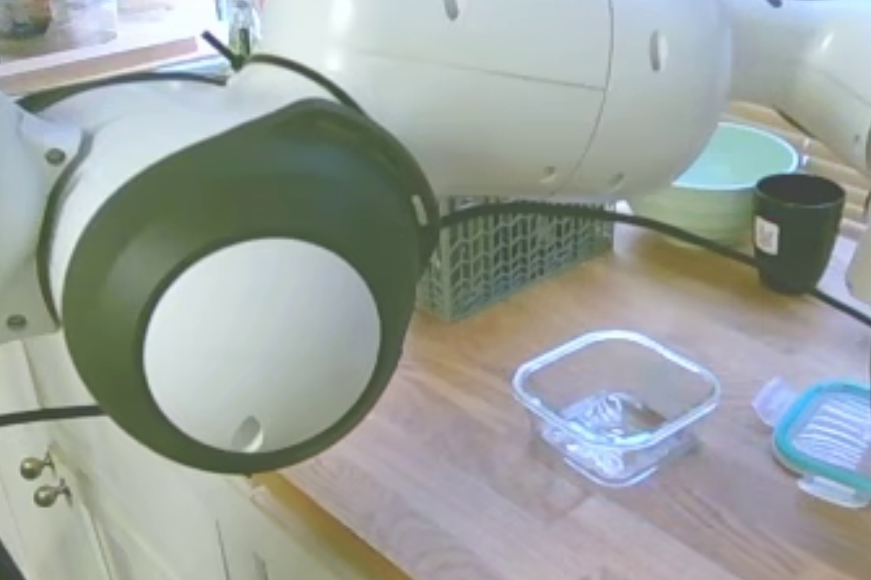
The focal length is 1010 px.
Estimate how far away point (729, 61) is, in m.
0.40
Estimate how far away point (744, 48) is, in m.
0.54
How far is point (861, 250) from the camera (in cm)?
70.2
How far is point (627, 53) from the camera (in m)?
0.36
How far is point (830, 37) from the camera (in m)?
0.56
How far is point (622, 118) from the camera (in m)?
0.37
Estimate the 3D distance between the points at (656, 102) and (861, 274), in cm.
37.8
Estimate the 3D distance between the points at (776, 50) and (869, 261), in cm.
20.6
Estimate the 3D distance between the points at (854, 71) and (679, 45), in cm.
20.6
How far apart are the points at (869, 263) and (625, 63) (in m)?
0.39
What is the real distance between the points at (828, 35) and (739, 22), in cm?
6.8
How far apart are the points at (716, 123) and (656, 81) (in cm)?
4.6
